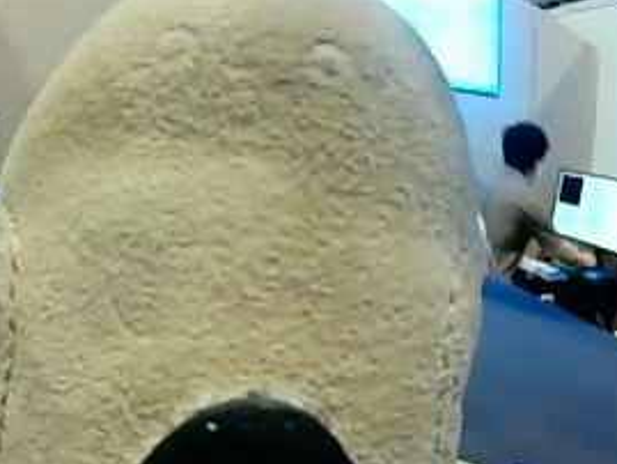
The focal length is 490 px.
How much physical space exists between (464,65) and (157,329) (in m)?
1.789

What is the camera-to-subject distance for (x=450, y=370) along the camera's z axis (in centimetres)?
7.6

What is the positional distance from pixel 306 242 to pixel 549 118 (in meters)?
2.797

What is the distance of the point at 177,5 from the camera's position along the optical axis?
67 millimetres

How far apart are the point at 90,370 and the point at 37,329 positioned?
0.033 ft

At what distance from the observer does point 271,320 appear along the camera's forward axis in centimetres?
6.7

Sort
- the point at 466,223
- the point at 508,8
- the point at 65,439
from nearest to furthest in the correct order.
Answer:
the point at 65,439
the point at 466,223
the point at 508,8

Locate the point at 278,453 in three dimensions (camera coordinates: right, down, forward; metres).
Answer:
(-0.003, 0.029, 0.060)

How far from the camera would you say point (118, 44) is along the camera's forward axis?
6.6cm

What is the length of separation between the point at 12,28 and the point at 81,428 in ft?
8.802

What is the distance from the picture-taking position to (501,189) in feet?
6.494

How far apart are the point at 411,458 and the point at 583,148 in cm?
310.5

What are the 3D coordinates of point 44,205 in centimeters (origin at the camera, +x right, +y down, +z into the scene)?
(-3.9, -0.4, 6.4)

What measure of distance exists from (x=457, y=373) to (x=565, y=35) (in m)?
3.041

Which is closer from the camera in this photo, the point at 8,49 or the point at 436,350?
the point at 436,350

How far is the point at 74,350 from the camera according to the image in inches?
2.39

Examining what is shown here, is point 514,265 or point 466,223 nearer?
point 466,223

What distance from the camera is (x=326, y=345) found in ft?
0.225

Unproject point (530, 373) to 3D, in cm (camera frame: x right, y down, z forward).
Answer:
(14.2, 8.3, 27.1)

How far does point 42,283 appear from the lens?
6.2 cm

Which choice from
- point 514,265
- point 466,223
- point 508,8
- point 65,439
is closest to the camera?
point 65,439

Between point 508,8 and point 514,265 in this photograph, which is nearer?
point 514,265

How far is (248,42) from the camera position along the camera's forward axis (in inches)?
2.67
